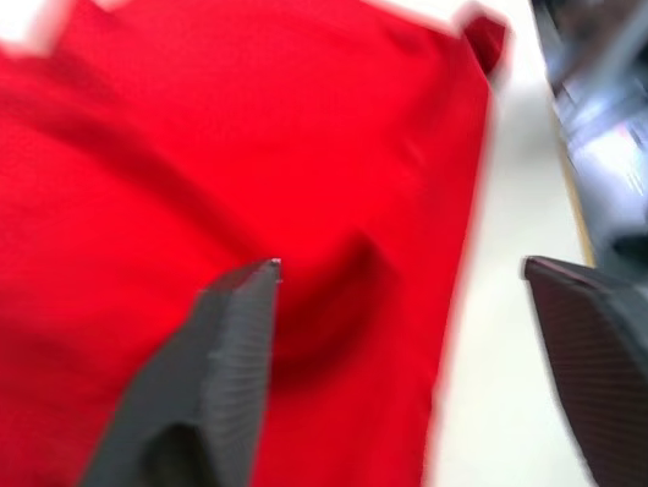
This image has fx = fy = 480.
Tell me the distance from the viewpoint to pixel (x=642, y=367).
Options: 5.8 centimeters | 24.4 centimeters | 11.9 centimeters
5.8 centimeters
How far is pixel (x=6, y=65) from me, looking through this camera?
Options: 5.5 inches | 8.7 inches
8.7 inches
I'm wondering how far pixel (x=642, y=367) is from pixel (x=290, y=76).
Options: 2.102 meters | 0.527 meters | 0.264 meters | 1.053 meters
0.264 meters
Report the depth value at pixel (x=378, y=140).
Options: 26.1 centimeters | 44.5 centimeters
26.1 centimeters
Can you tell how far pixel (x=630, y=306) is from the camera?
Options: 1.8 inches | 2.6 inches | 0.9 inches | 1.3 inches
2.6 inches
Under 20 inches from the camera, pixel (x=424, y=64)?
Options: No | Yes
Yes
